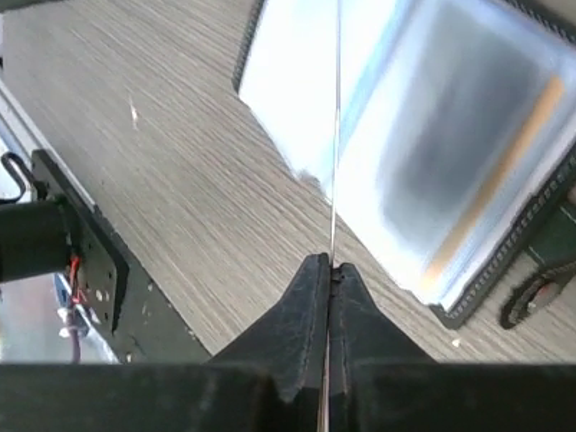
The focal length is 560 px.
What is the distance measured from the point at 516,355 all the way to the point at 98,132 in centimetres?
35.4

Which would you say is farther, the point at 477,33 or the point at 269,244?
the point at 269,244

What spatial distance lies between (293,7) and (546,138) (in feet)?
0.39

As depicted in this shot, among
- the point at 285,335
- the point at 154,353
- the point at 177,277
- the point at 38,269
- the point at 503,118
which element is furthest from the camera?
the point at 38,269

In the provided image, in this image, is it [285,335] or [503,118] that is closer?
[285,335]

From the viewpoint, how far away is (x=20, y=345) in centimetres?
73.6

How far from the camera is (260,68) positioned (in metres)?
0.24

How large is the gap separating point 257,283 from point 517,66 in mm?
180

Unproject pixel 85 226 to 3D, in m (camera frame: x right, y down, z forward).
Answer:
(-0.159, 0.008, 0.462)

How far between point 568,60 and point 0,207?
443 mm

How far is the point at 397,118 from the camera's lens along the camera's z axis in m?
0.19

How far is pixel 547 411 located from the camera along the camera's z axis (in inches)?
1.25

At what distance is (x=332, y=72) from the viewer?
21.3 centimetres

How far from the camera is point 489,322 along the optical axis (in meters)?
0.18

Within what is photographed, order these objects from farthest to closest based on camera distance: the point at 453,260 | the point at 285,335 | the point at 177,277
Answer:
1. the point at 177,277
2. the point at 453,260
3. the point at 285,335

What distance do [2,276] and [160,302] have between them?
0.14 meters

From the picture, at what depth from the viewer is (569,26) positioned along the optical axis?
14.9cm

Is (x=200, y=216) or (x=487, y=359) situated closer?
(x=487, y=359)

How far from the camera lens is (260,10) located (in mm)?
242

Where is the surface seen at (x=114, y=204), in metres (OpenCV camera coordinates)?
(-0.128, -0.009, 0.432)

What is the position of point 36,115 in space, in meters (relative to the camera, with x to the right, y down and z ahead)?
(-0.237, -0.096, 0.553)

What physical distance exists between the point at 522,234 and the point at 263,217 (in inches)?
5.62

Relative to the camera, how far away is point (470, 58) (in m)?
0.16
